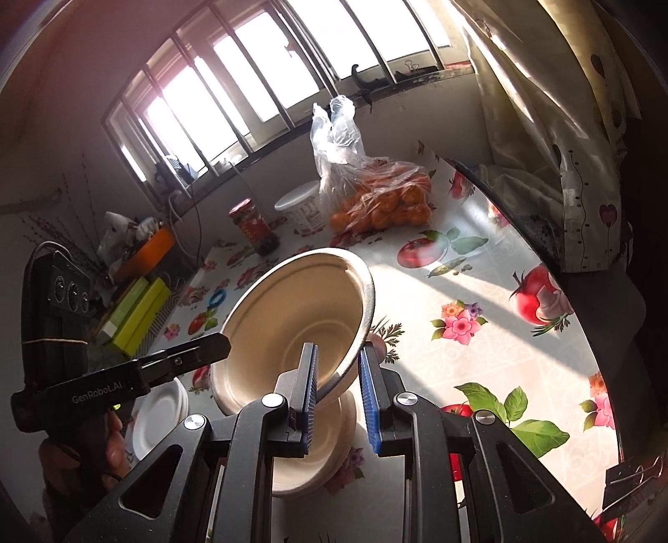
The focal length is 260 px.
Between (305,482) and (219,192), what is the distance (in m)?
0.77

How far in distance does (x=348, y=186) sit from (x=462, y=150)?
14.18 inches

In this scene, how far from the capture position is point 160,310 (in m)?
0.68

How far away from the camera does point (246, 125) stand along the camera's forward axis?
0.64m

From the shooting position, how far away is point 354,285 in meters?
0.17

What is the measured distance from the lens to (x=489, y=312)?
0.23 metres

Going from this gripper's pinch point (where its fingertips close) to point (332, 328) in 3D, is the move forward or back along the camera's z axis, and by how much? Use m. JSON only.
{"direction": "forward", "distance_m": 0.057}

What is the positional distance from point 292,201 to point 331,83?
32.8 cm

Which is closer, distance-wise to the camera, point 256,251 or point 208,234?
point 256,251

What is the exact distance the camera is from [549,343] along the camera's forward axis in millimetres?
166

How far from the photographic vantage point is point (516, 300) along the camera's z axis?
216 millimetres

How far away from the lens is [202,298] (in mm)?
629

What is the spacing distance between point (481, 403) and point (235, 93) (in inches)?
34.53

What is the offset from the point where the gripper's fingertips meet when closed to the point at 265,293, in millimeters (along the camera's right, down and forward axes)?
(-57, -29, 77)

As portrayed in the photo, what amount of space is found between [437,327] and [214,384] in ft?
0.70

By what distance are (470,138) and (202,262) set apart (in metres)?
0.96

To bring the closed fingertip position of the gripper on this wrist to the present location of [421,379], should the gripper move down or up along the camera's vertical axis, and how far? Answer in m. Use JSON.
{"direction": "down", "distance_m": 0.052}

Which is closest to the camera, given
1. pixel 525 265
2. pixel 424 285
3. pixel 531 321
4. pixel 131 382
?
pixel 131 382

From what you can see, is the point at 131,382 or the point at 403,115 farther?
the point at 403,115

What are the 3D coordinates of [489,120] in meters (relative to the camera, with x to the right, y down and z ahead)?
(0.376, -0.396, 0.441)

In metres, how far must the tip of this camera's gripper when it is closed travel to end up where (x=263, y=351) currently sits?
0.09

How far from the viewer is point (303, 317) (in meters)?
0.20

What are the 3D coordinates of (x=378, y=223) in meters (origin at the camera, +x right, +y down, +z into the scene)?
(0.077, -0.104, 0.428)

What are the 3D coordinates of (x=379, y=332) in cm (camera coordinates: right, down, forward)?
(5.2, 5.5, 28.3)

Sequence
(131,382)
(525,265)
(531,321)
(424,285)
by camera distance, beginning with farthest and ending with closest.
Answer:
(424,285) > (525,265) > (531,321) > (131,382)

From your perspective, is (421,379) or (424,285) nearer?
(421,379)

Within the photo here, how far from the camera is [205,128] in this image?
2.011ft
